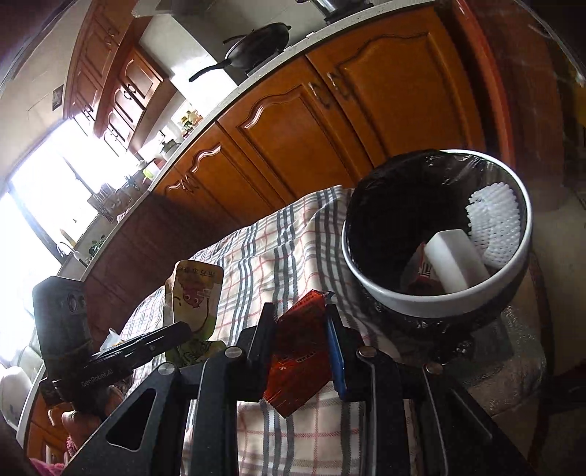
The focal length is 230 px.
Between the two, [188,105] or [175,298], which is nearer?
[175,298]

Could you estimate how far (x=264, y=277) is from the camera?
0.299 metres

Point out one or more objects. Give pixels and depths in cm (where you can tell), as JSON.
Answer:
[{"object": "crumpled orange-red snack wrapper", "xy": [299, 355], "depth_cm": 11.6}, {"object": "bin", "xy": [432, 300], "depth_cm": 12.9}, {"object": "pan", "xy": [256, 44]}]

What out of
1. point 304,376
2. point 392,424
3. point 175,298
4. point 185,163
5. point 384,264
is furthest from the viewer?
point 185,163

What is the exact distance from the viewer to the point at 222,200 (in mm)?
1149

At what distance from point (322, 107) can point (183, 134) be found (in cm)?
130.3

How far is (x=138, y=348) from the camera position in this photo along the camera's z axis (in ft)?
0.428

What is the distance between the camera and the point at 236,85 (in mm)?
877

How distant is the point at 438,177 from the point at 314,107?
0.575m

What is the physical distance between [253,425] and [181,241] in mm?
1534

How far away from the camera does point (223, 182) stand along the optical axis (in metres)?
1.043

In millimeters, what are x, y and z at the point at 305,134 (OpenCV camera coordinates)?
(28, -418, 737)

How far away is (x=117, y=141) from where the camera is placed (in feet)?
4.330

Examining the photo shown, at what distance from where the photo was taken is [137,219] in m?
1.230

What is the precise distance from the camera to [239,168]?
0.953 metres

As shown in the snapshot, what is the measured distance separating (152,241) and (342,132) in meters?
1.335

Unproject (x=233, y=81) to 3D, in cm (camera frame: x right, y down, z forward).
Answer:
(-32.2, -84.3, 85.9)

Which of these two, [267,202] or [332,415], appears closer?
[332,415]
